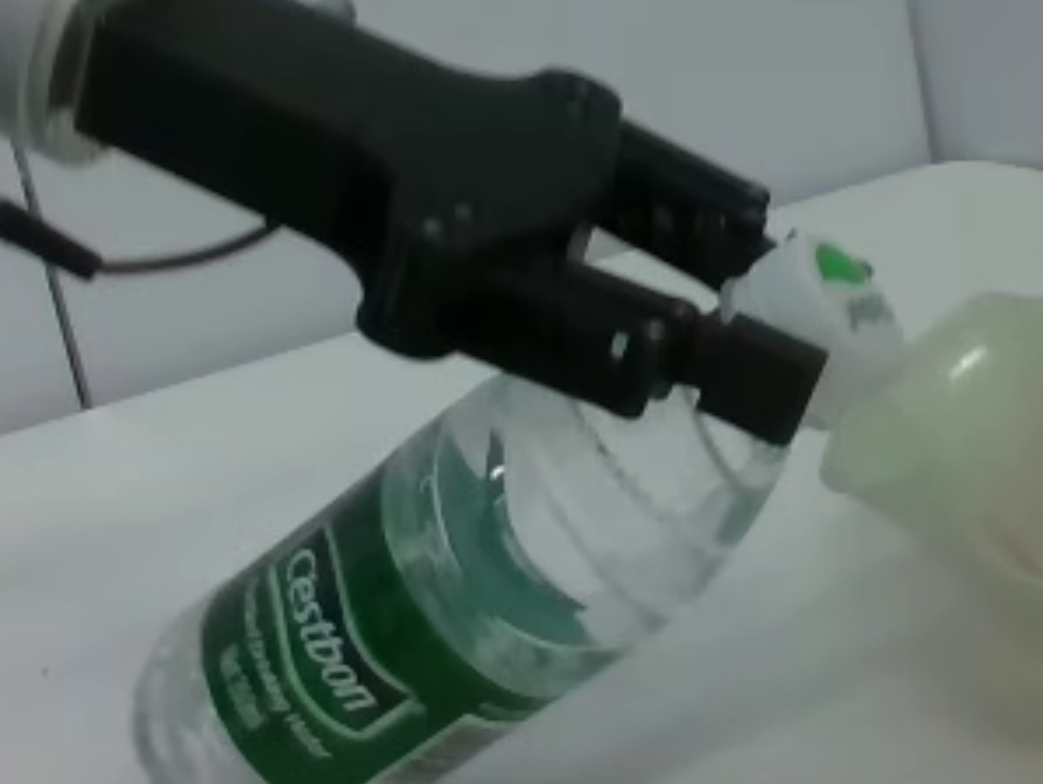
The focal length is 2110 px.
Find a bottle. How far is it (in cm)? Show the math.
Pixel: (533, 537)
Endpoints: (363, 482), (533, 708)
Apparent span = sqrt((533 - 363)^2 + (708 - 482)^2) = 283 px
Real span ≈ 5.5 cm
Distance = focal length * real span / apparent span = 2110 * 5.5 / 283 = 41.0 cm
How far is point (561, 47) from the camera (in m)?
0.911
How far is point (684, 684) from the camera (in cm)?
50.2
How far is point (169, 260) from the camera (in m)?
0.858
